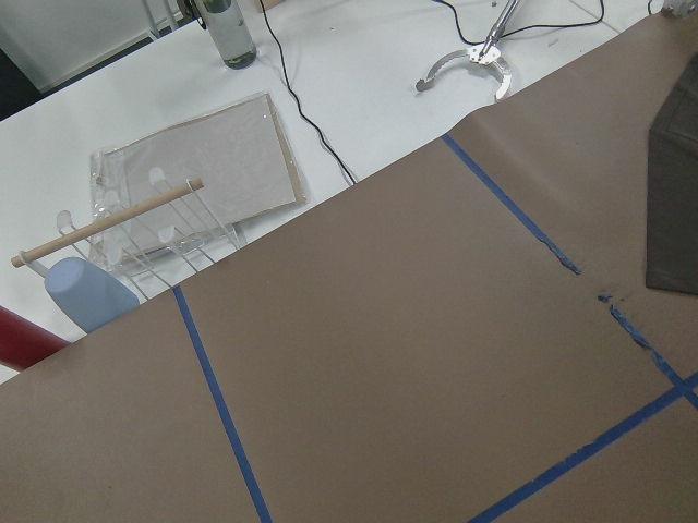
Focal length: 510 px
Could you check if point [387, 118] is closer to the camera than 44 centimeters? No.
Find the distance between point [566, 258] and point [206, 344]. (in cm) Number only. 42.1
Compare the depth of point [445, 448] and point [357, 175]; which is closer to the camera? point [445, 448]
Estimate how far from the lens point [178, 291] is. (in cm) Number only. 64.2
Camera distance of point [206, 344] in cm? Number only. 59.6
